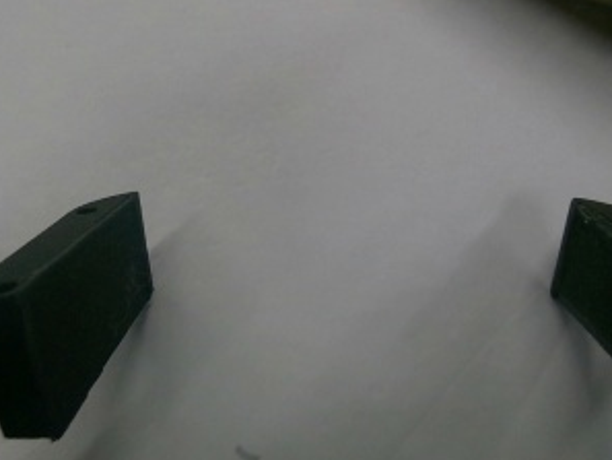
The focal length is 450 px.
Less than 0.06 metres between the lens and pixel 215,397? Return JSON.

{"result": false}

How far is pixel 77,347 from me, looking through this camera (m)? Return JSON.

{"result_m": 0.069}

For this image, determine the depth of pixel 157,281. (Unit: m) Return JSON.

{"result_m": 0.102}

